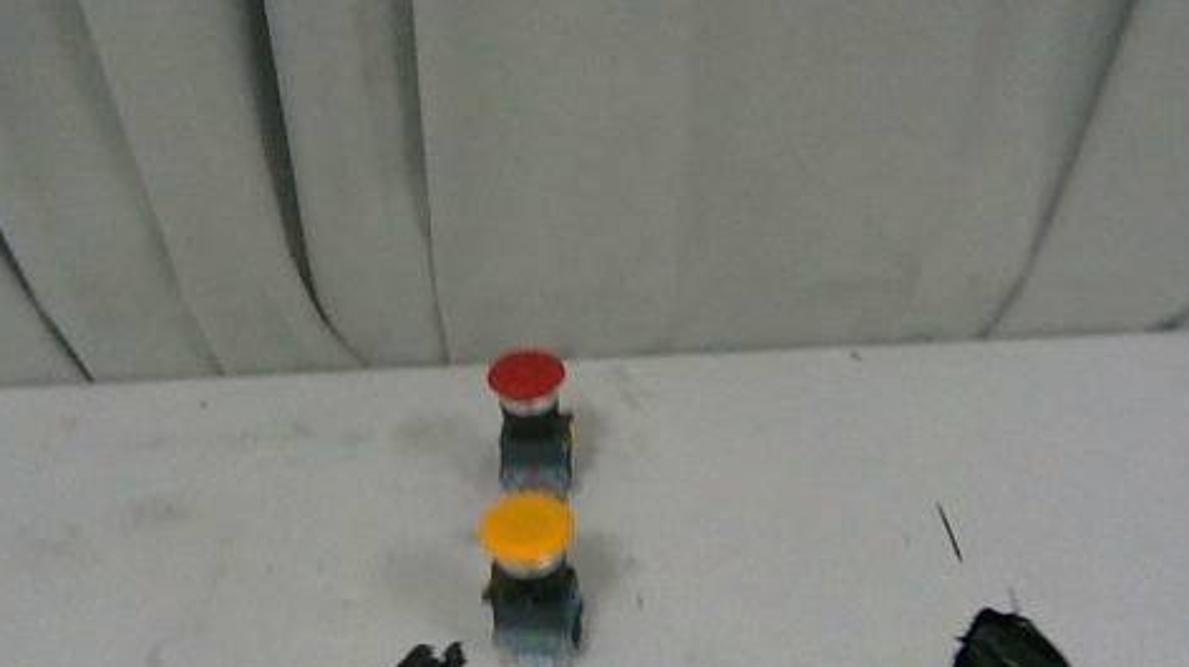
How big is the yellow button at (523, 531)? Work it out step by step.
Real size ~ 3.7 cm
Opposite edges: (482, 531), (573, 531)
Size in pixels = 573 - 482 = 91 px
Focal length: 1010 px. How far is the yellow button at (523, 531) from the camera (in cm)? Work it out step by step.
Depth = focal length * real size / size in pixels = 1010 * 3.7 / 91 = 41.1 cm
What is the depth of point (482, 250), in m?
0.550
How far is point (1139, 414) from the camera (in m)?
0.554
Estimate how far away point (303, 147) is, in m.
0.498
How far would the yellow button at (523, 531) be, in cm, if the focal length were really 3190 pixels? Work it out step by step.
Depth = focal length * real size / size in pixels = 3190 * 3.7 / 91 = 129.7 cm
